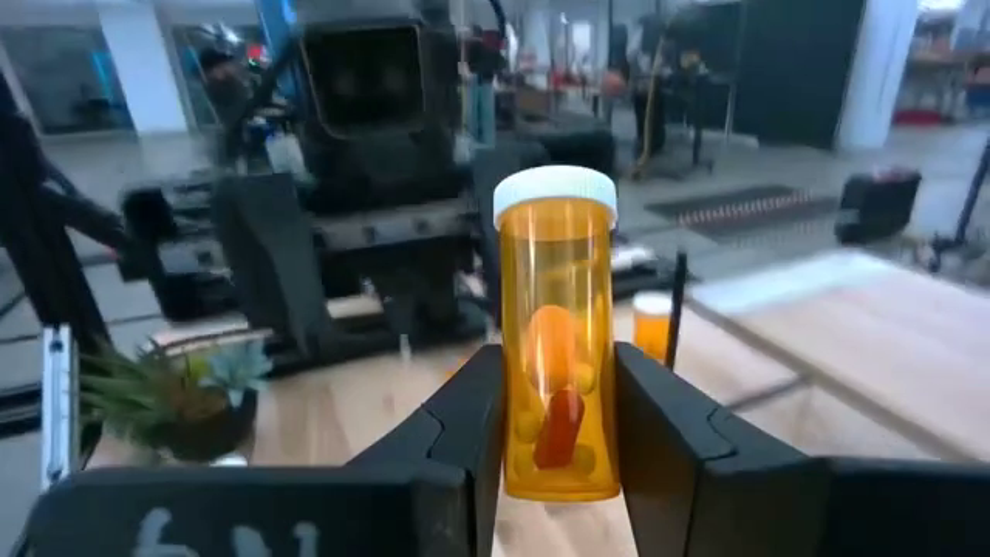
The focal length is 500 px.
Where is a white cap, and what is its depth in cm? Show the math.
Position in the image: (545, 183)
Edge pixels: (493, 197), (616, 195)
Span in the image = √((616 − 493)² + (197 − 195)²) = 123 px
True span ≈ 2.5 cm
Depth = focal length × true span ÷ span in the image = 500 × 2.5 ÷ 123 = 10.2 cm
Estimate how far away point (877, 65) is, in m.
4.533
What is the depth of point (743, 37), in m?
4.836
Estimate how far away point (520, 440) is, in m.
0.090
